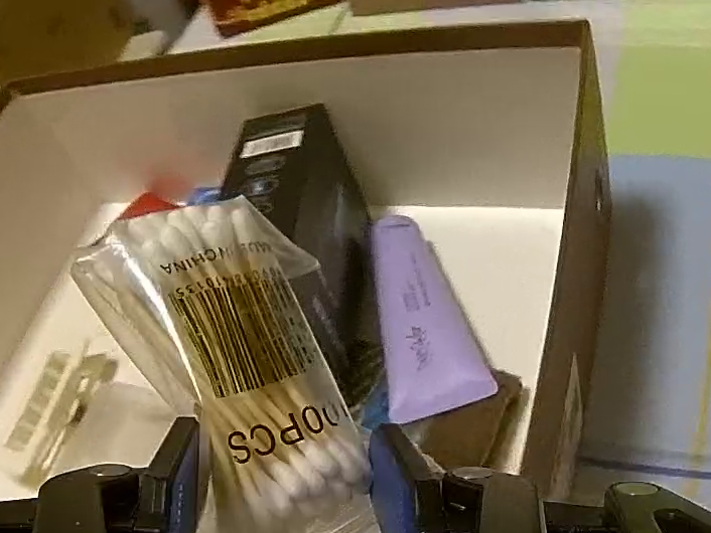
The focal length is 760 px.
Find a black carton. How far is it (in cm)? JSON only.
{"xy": [291, 169], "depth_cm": 33.3}
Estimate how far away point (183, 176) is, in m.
0.46
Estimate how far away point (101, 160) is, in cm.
47.5
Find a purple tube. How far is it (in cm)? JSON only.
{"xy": [437, 369], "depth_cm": 31.3}
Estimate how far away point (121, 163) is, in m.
0.47
